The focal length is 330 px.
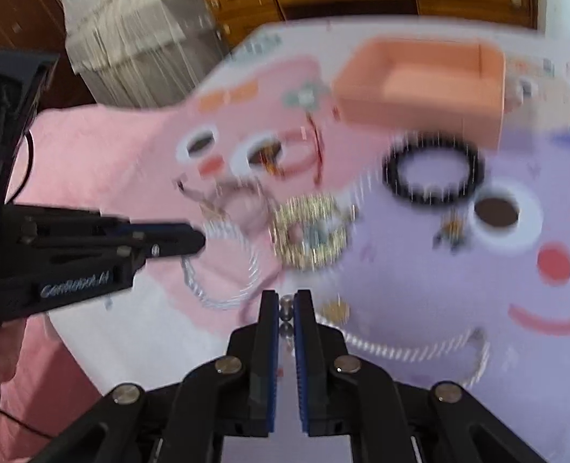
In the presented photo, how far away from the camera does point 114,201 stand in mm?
427

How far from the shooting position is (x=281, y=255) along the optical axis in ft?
0.91

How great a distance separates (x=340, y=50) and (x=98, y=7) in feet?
5.78

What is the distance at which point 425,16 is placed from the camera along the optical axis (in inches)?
29.19

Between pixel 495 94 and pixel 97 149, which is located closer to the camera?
pixel 495 94

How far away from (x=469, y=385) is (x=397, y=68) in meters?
0.36

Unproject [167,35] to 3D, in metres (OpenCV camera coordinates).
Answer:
(-0.526, -0.863, 1.212)

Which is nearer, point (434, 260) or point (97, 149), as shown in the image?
point (434, 260)

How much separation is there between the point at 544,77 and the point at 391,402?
426 mm

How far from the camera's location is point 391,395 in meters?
0.07

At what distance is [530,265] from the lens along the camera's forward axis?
0.20 metres

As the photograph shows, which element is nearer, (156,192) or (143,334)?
(143,334)

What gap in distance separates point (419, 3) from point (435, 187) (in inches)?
31.20

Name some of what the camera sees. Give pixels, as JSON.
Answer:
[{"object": "pearl necklace", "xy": [415, 353]}]

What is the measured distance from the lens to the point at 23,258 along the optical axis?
106 millimetres

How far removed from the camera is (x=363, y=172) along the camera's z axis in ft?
0.98

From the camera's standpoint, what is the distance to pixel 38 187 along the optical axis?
90.0cm

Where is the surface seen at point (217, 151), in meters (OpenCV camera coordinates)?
(-0.084, -0.100, 0.397)
